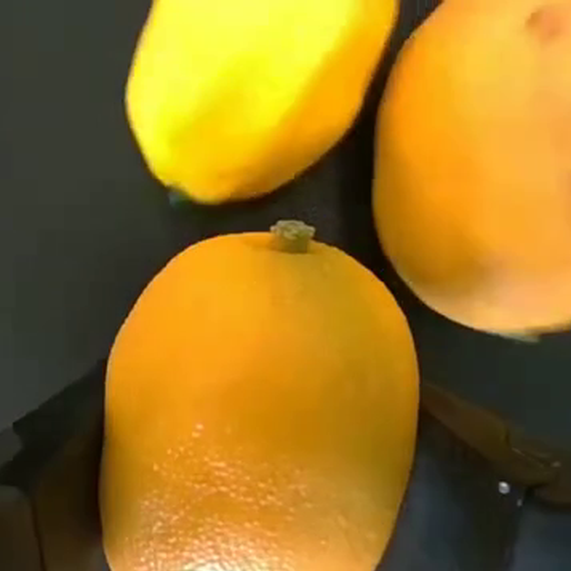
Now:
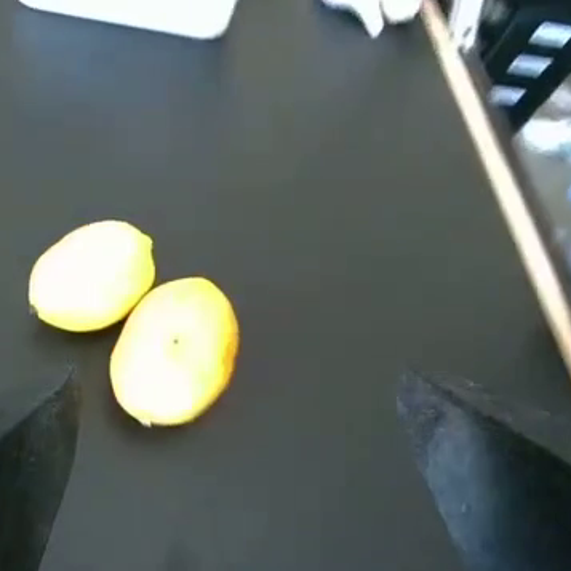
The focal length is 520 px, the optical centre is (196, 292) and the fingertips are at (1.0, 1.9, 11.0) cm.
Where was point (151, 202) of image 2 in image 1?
out of view
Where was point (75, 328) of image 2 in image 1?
[269, 186]
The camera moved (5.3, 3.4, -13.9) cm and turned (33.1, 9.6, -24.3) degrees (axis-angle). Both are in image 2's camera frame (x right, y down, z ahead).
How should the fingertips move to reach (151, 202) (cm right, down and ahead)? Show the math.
Match in image 1: out of view, so can't triangulate
Depth by eye: about 33.2 cm
Right of the camera = (x - centre x) * depth / focal length = (151 - 196) * 33.2 / 520 = -2.9 cm
Down from the camera = (y - centre y) * depth / focal length = (202 - 292) * 33.2 / 520 = -5.7 cm
From the fingertips = (right, down, depth) - fingertips = (-2.9, -5.7, 33.2) - (1.0, 1.9, 11.0) = (-3.9, -7.6, 22.2) cm
Would the fingertips close on that exact spot? no
